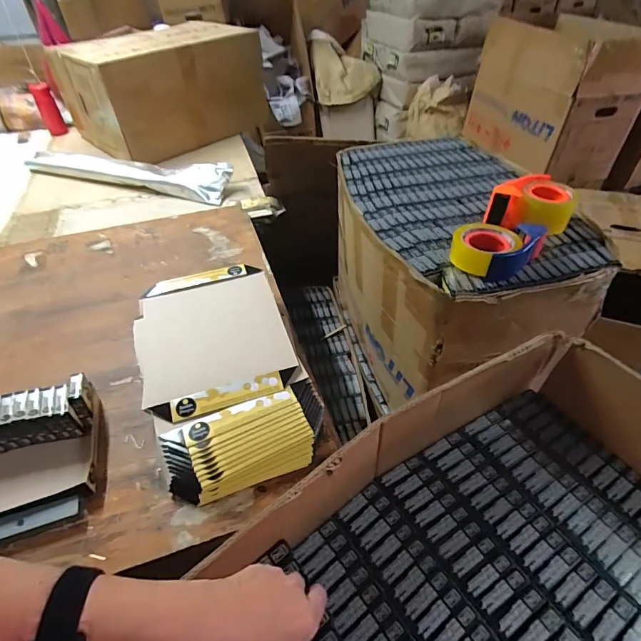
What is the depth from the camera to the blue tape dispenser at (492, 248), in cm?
65.4
